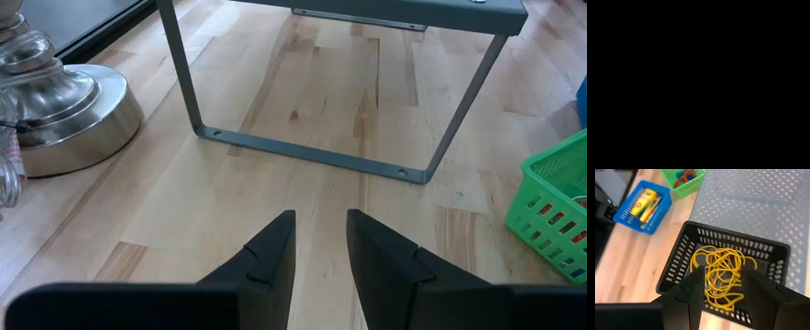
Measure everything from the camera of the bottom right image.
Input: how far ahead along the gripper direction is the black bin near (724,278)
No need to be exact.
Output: 0.11 metres
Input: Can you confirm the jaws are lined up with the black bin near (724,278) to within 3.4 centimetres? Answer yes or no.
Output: No
